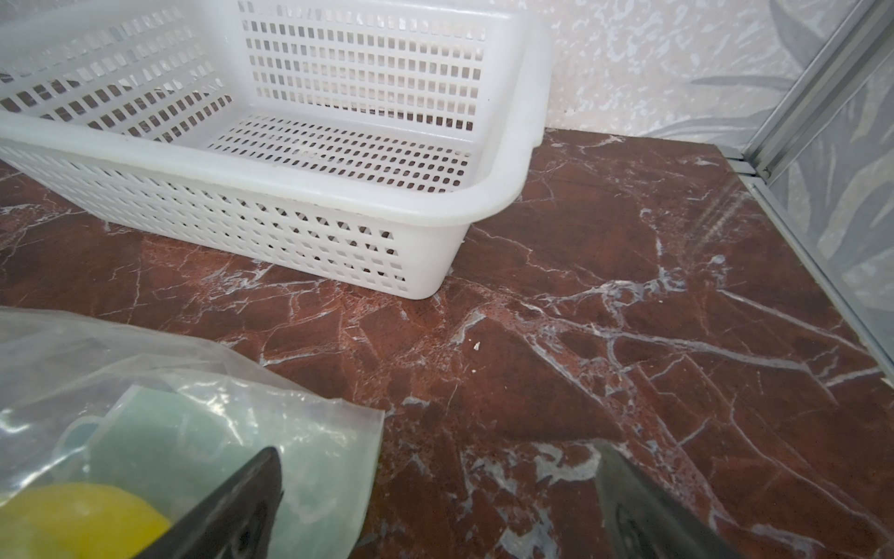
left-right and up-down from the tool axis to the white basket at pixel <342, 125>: left 4.1 inches / up 3.1 inches
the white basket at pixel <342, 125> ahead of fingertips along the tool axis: 12.3 inches
